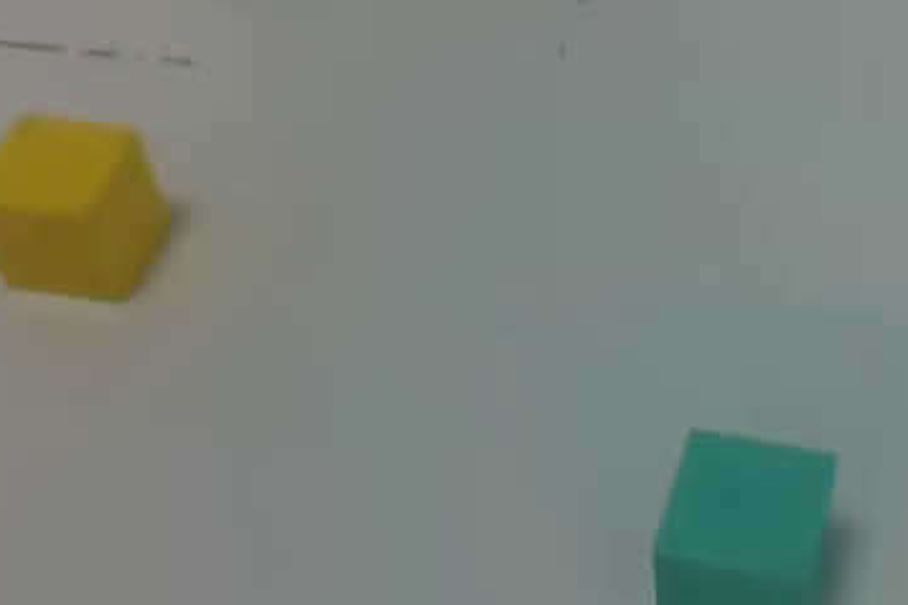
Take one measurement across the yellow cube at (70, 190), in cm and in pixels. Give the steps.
True size ≈ 5.5 cm
Endpoints: (57, 291), (79, 122)
Size in pixels = sqrt((79 - 57)^2 + (291 - 122)^2) = 170 px
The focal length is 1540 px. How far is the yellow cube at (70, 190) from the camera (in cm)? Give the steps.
Distance from the camera = focal length * true size / size in pixels = 1540 * 5.5 / 170 = 49.8 cm
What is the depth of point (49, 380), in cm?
48.7
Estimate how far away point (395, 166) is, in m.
0.548
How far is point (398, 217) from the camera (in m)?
0.532
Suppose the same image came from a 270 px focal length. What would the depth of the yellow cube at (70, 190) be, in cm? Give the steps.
Distance from the camera = focal length * true size / size in pixels = 270 * 5.5 / 170 = 8.7 cm
